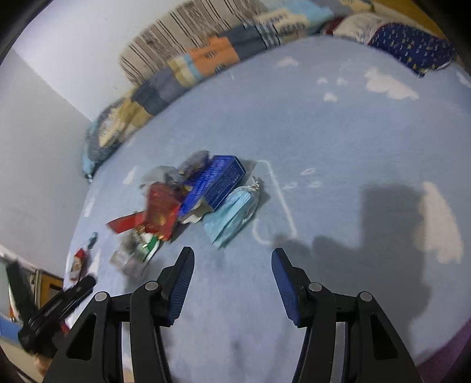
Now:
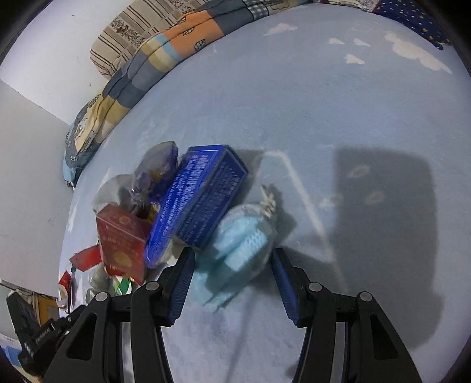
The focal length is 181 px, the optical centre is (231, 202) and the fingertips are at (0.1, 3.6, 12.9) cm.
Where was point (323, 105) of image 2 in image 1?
[298, 133]
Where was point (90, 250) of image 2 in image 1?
[125, 218]
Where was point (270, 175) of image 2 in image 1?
[258, 172]
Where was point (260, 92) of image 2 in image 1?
[260, 120]
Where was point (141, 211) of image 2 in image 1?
[177, 188]
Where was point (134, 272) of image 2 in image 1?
[165, 229]
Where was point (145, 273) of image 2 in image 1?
[174, 228]
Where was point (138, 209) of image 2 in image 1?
[176, 187]
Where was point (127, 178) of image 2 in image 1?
[169, 168]
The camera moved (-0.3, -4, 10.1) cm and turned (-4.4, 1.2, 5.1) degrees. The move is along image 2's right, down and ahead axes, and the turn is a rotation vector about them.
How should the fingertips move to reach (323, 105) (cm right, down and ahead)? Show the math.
Same point in image 1: (298, 133)
Lens distortion: too large to triangulate
Depth: about 13.6 cm
Right of the camera: about 8.7 cm
Down from the camera: about -9.1 cm
From the fingertips = (right, down, depth) - fingertips = (8.7, -9.1, 13.6) - (0.1, 3.6, 12.9) = (8.6, -12.7, 0.7) cm
Between the fingers? no
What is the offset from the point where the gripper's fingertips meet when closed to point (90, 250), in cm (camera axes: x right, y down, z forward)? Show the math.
Same point in image 1: (125, 218)
Lens distortion: too large to triangulate
Depth: about 18.4 cm
Right of the camera: about -19.4 cm
Down from the camera: about 6.6 cm
From the fingertips = (right, down, depth) - fingertips = (-19.4, 6.6, 18.4) - (0.1, 3.6, 12.9) = (-19.5, 3.0, 5.5) cm
Between the fingers? no
